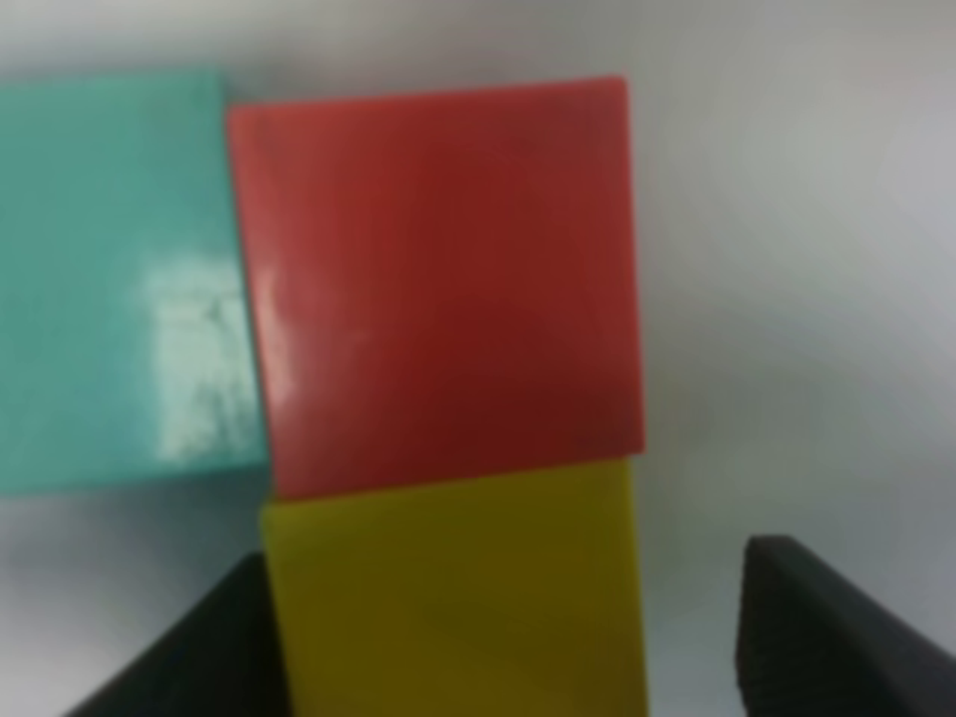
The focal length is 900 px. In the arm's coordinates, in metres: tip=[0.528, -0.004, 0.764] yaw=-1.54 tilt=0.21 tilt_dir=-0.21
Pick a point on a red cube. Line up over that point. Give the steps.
Red cube: pixel (441, 275)
Spot straight below the gripper: (509, 595)
Offset right in the picture ≈ -0.009 m
Offset up in the picture ≈ 0.043 m
Picture right, in the arm's axes = (cos(yaw), sin(yaw)) = (cos(-1.54), sin(-1.54)) = (0.031, -1.000)
Picture up, in the arm's axes = (-sin(yaw), cos(yaw)) = (1.000, 0.031)
Move = offset right × picture right + offset up × picture up = -0.009 × (0.031, -1.000) + 0.043 × (1.000, 0.031) = (0.043, 0.010) m
Target = tip + move = (0.528, -0.004) + (0.043, 0.010) = (0.571, 0.006) m
Distance to move = √(0.043² + 0.010²) = 0.044 m
Lined up to begin with (within 0.02 m)? 0.044 ≥ 0.02, so no
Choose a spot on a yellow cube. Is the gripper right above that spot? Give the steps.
Yellow cube: pixel (456, 590)
Spot straight below the gripper: (509, 595)
Offset right in the picture ≈ -0.008 m
Offset up in the picture ≈ 0.009 m
Picture right, in the arm's axes = (cos(yaw), sin(yaw)) = (cos(-1.54), sin(-1.54)) = (0.031, -1.000)
Picture up, in the arm's axes = (-sin(yaw), cos(yaw)) = (1.000, 0.031)
Move = offset right × picture right + offset up × picture up = -0.008 × (0.031, -1.000) + 0.009 × (1.000, 0.031) = (0.009, 0.008) m
Target = tip + move = (0.528, -0.004) + (0.009, 0.008) = (0.537, 0.004) m
Distance to move = √(0.009² + 0.008²) = 0.012 m
Lined up (within 0.02 m)? 0.012 < 0.02, so yes
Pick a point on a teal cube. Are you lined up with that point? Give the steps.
Teal cube: pixel (121, 275)
Spot straight below the gripper: (509, 595)
Offset right in the picture ≈ -0.043 m
Offset up in the picture ≈ 0.043 m
Picture right, in the arm's axes = (cos(yaw), sin(yaw)) = (cos(-1.54), sin(-1.54)) = (0.031, -1.000)
Picture up, in the arm's axes = (-sin(yaw), cos(yaw)) = (1.000, 0.031)
Move = offset right × picture right + offset up × picture up = -0.043 × (0.031, -1.000) + 0.043 × (1.000, 0.031) = (0.042, 0.044) m
Target = tip + move = (0.528, -0.004) + (0.042, 0.044) = (0.570, 0.040) m
Distance to move = √(0.042² + 0.044²) = 0.061 m
Lined up (within 0.02 m)? 0.061 ≥ 0.02, so no
